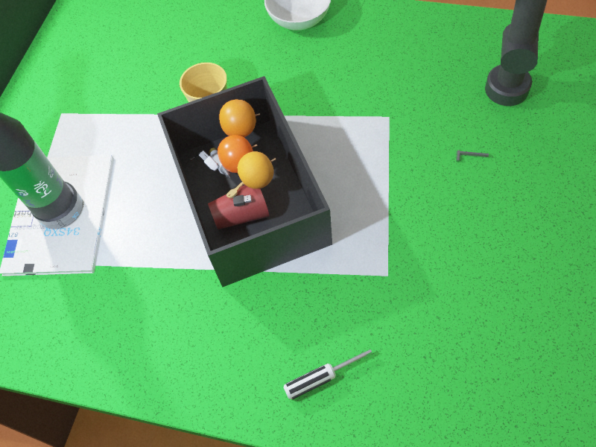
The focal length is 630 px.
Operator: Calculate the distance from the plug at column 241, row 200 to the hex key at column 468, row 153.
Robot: 0.422 m
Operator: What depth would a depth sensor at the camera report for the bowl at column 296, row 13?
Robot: 1.356 m
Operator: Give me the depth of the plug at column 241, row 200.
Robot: 1.051 m
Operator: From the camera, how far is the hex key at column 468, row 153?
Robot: 1.145 m
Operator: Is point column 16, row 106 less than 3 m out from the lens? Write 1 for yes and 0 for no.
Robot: 1
